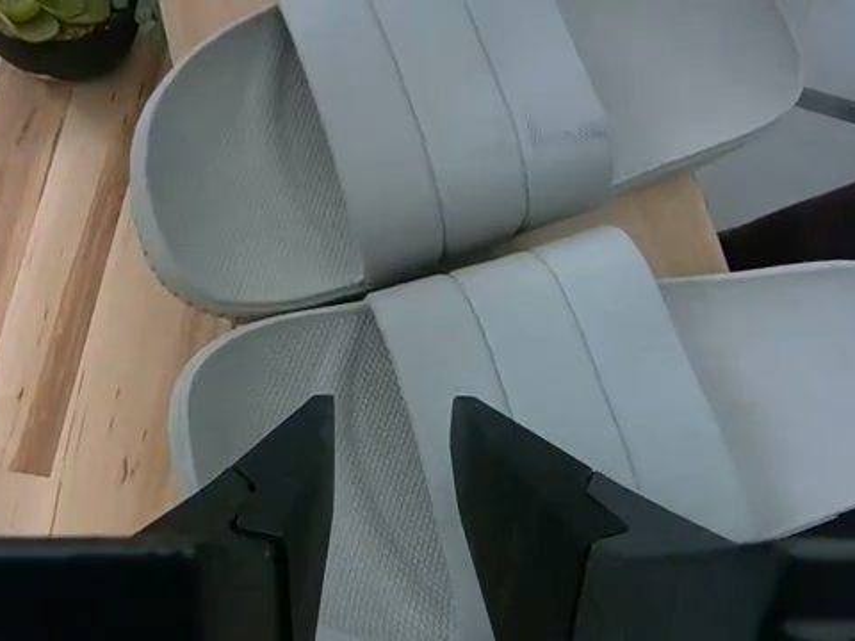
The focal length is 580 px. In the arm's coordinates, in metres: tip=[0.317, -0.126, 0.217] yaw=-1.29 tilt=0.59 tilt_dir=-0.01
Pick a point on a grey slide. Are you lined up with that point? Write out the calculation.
Grey slide: pixel (722, 385)
Going straight down, the gripper lands at: (356, 433)
Offset right in the image ~ 0.116 m
Offset up in the image ~ 0.015 m
Image right, in the arm's axes = (cos(yaw), sin(yaw)) = (cos(-1.29), sin(-1.29)) = (0.277, -0.961)
Image up, in the arm's axes = (-sin(yaw), cos(yaw)) = (0.961, 0.277)
Move = offset right * image right + offset up * image up = 0.116 * (0.277, -0.961) + 0.015 * (0.961, 0.277) = (0.047, -0.107) m
Target = tip + move = (0.317, -0.126) + (0.047, -0.107) = (0.364, -0.233) m
Distance to move = sqrt(0.047**2 + (-0.107)**2) = 0.117 m
Lined up (within 0.02 m)? 0.117 >= 0.02, so no
